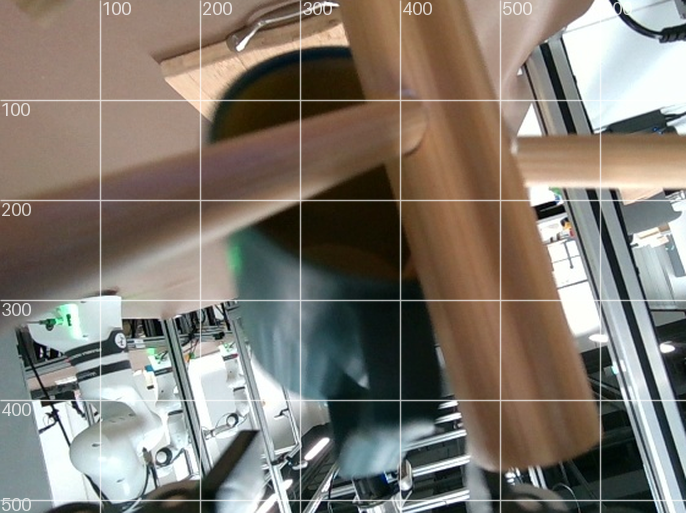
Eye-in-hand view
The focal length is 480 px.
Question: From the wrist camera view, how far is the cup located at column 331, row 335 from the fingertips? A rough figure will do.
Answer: 7 cm

